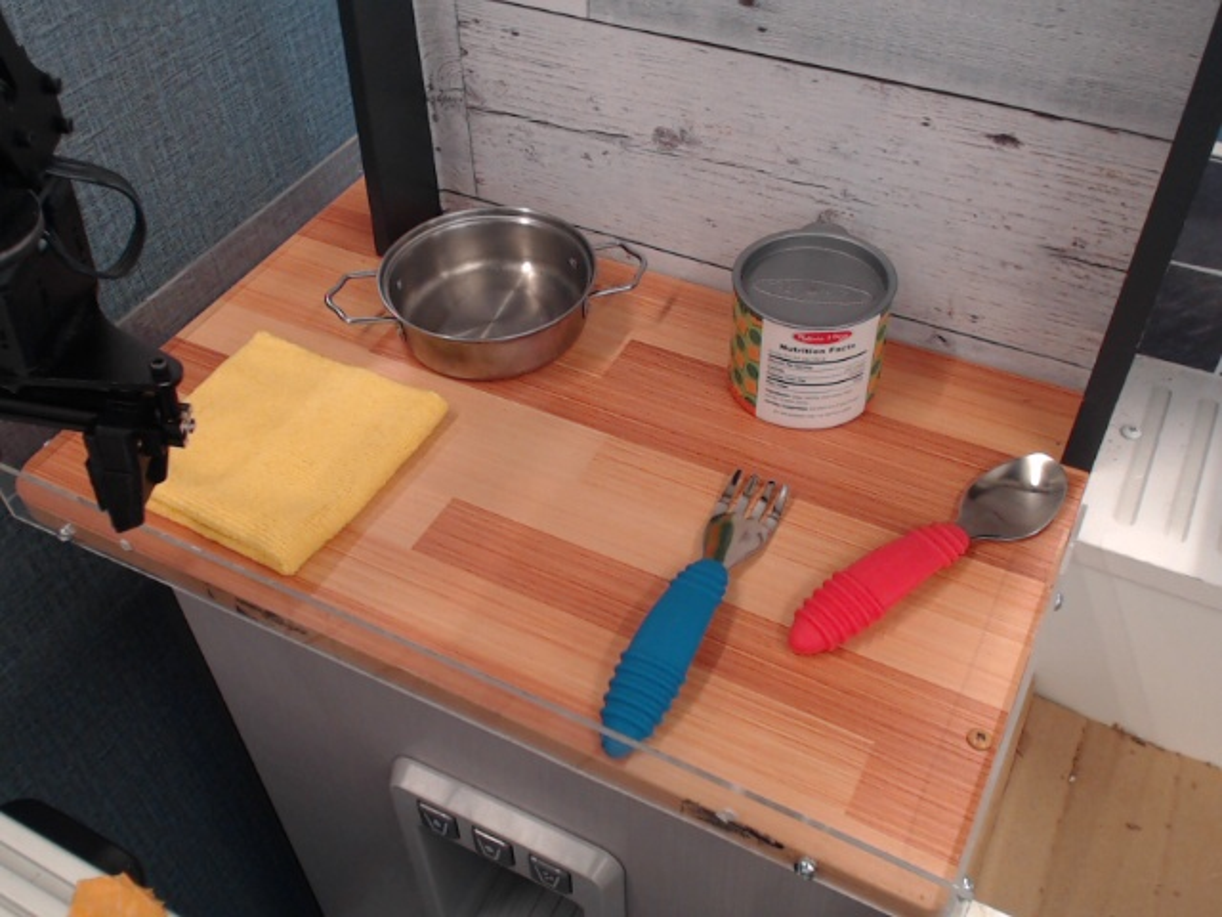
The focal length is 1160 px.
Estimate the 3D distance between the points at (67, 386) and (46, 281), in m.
0.038
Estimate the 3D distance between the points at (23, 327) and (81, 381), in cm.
2.1
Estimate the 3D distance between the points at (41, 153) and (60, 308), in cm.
5.2
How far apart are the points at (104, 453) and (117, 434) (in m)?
0.011
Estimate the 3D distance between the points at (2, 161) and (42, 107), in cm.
2.0
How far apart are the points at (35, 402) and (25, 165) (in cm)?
8.2
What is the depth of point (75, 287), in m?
0.345
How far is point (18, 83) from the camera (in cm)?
28.6
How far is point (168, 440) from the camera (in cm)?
35.2
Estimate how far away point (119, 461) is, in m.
0.347
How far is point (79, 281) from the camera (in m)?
0.347
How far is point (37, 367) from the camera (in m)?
0.330
